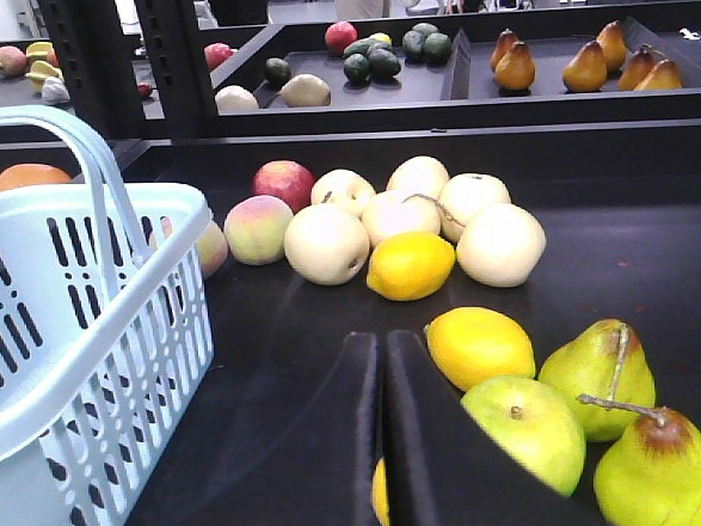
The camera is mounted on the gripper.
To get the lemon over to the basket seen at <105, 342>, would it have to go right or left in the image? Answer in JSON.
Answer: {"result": "left"}
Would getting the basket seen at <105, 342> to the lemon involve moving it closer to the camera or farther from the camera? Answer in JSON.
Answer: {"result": "farther"}
